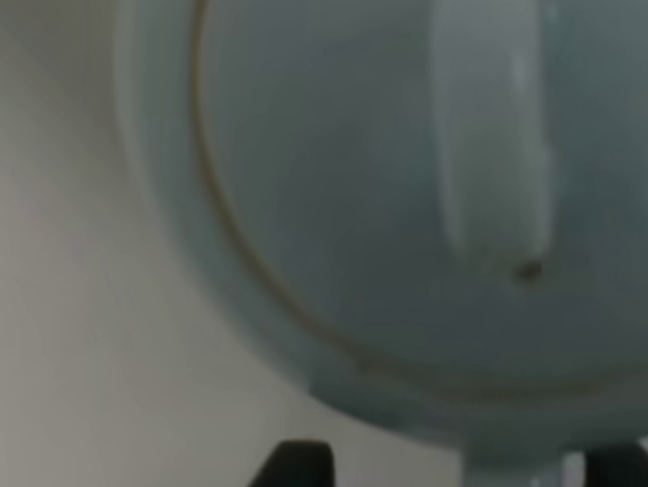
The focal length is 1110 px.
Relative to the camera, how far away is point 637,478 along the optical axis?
0.11 meters

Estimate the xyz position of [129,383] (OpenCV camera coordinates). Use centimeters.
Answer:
(-3.0, 2.2, 17.9)

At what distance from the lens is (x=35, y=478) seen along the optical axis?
188 millimetres

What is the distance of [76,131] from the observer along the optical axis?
168 mm

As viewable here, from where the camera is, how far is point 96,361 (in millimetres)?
179

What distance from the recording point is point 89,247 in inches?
6.83

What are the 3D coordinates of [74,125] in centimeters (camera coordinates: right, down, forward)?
(-3.6, -1.7, 16.8)

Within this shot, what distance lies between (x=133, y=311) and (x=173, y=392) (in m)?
0.01

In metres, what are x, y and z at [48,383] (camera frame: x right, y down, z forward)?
(-0.043, 0.022, 0.182)

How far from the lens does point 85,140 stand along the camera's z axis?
16.8 cm

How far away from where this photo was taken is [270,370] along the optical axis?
0.568 feet

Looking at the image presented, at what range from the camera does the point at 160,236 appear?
17.0 centimetres

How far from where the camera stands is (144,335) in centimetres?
17.6

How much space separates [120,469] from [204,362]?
2.4cm

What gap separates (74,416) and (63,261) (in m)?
0.03
